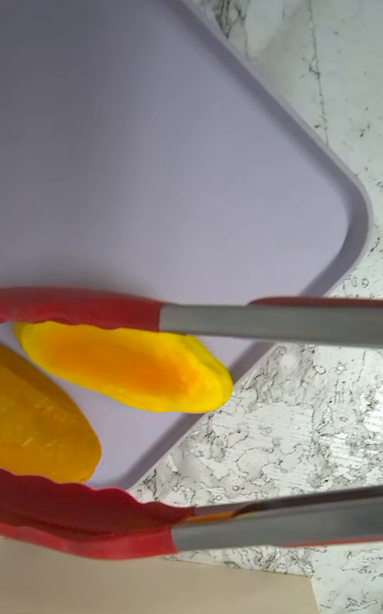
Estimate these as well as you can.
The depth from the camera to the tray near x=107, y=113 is 0.245 m.
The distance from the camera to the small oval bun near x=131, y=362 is 0.225 m.
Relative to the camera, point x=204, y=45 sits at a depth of 0.240 m.
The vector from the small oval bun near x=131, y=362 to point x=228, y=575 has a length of 0.219 m.
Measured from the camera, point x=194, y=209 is 0.251 m away.
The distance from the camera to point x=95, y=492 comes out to 0.103 m.
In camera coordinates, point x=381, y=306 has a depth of 0.077 m.
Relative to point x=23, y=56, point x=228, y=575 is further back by 0.051 m.
